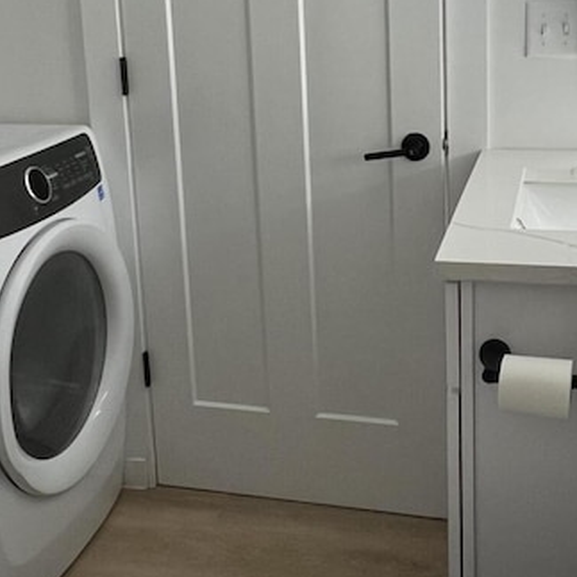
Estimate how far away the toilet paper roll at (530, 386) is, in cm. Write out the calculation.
Edges: (496, 386), (572, 386)
True span ≈ 11.4 cm
Span in the image = 572 - 496 = 76 px
Focal length ≈ 1070 px
Depth = focal length · true span / span in the image = 1070 · 11.4 / 76 = 160.5 cm
